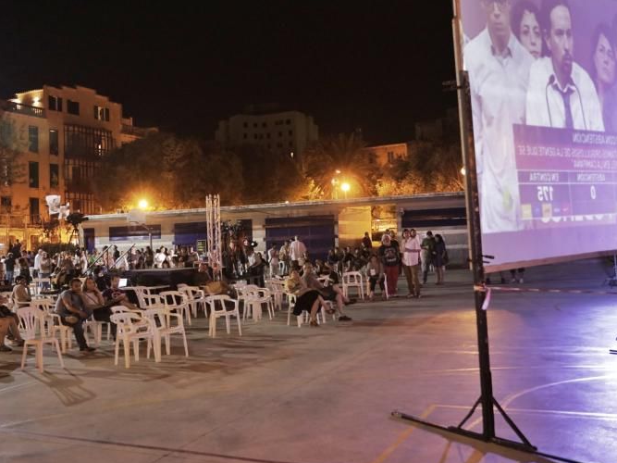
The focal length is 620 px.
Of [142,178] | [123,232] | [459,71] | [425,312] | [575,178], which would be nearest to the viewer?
[459,71]

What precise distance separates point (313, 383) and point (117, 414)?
207 cm

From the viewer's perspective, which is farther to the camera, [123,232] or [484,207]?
[123,232]

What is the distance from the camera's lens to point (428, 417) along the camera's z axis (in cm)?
549

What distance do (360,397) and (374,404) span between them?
0.92ft

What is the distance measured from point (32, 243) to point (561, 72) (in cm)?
4814

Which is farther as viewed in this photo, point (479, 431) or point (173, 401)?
point (173, 401)

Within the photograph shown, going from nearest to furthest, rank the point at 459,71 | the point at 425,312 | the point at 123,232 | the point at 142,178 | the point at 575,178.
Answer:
1. the point at 459,71
2. the point at 575,178
3. the point at 425,312
4. the point at 123,232
5. the point at 142,178

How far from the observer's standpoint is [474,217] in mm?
4699

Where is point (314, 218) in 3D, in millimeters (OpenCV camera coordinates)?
(244, -589, 28928)

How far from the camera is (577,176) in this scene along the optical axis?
587 cm

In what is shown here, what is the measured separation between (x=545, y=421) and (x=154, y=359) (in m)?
5.33

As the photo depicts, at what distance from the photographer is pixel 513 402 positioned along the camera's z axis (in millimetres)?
5912

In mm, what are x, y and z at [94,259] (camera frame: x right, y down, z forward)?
(-8458, 1114, 24370)

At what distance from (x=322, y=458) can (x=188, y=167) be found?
140ft

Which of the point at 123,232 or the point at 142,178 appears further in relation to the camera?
the point at 142,178

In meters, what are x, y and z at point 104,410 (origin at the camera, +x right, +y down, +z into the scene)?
(-2.00, 1.76, 6.12)

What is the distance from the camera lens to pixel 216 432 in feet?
17.2

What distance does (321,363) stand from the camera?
7.97 metres

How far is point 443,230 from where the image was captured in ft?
86.8

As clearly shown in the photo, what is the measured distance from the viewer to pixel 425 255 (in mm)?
20082

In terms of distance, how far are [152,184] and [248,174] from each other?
1166cm

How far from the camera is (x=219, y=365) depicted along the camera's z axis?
8.13 meters
